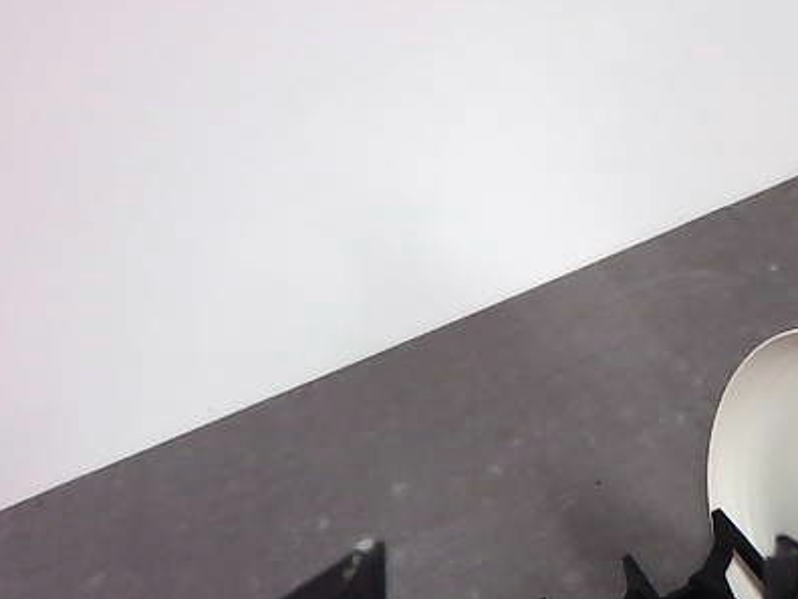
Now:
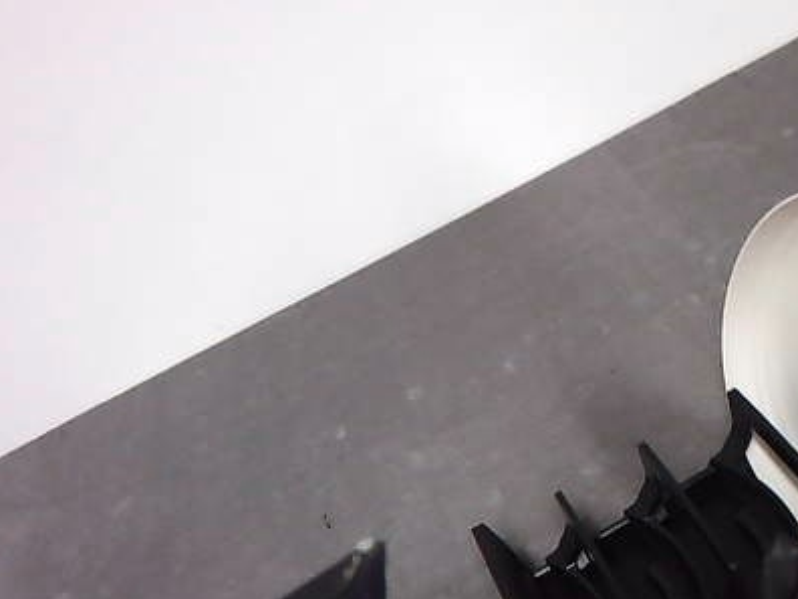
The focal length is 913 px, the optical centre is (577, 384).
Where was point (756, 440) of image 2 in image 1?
[737, 561]
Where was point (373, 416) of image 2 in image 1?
[357, 509]
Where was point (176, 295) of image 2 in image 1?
[172, 375]
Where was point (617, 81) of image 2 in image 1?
[617, 207]
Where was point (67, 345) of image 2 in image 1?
[57, 416]
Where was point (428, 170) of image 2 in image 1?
[431, 274]
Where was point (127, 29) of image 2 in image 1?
[162, 123]
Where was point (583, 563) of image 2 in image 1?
out of view
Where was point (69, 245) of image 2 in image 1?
[75, 319]
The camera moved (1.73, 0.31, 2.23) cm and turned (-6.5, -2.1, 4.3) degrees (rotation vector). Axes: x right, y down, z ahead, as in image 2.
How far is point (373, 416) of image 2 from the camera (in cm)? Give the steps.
Match in image 1: (357, 509)
Lens distortion: small
Corrected for the turn = (357, 509) rotated by (6.5, 2.1, -4.3) degrees = (400, 419)
Shift in x = 400 - 373 = 27 px
Pixels from centre = 400 - 577 = -177 px
Depth = (focal length * move right - pixels from centre * move ahead) / shift = (913 * 1.73 - (-177) * 2.23) / 27 = (1579.49 - (-394.71)) / 27 = 1974.2 / 27 = 73.1 cm
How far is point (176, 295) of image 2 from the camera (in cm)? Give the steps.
Match in image 1: (172, 375)
Lens distortion: small
Corrected for the turn = (172, 375) rotated by (6.5, 2.1, -4.3) degrees = (206, 301)
Shift in x = 206 - 176 = 30 px
Pixels from centre = 206 - 577 = -371 px
Depth = (focal length * move right - pixels from centre * move ahead) / shift = (913 * 1.73 - (-371) * 2.23) / 30 = (1579.49 - (-827.33)) / 30 = 2406.82 / 30 = 80.2 cm
